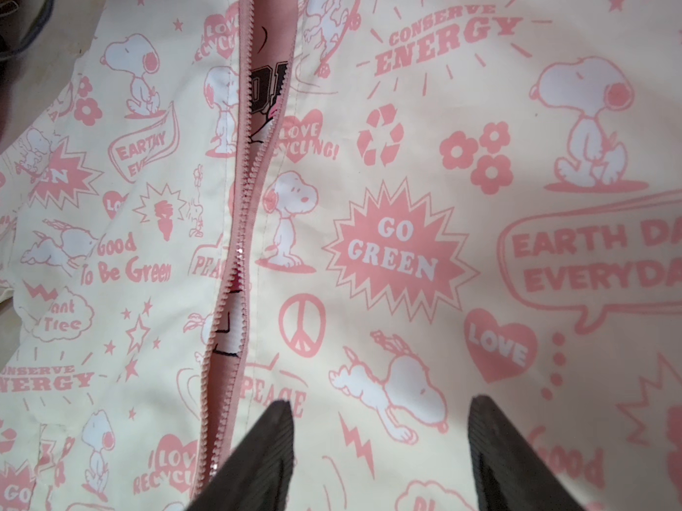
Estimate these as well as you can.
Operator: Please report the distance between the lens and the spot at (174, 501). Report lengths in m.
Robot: In camera coordinates, the spot at (174, 501) has a depth of 0.203 metres.
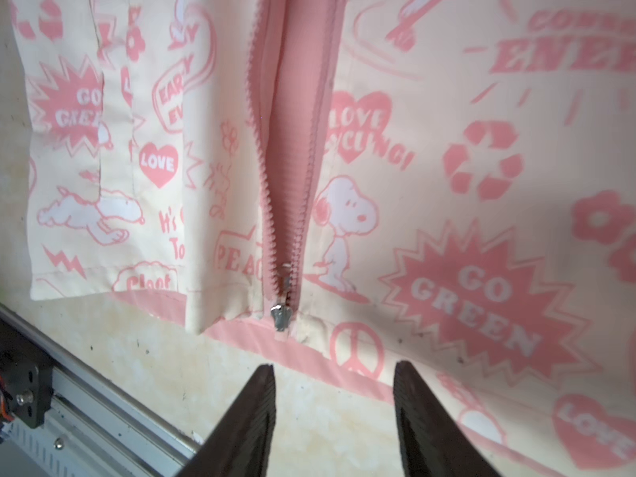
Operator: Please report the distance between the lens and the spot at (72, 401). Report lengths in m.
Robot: In camera coordinates, the spot at (72, 401) has a depth of 0.245 metres.
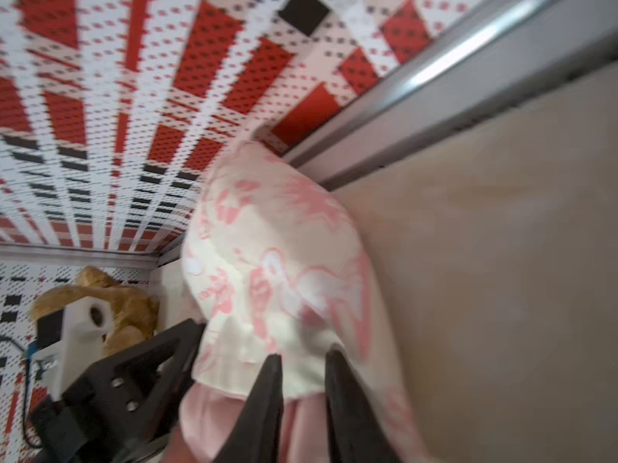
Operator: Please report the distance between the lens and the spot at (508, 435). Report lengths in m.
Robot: In camera coordinates, the spot at (508, 435) has a depth of 0.072 metres.
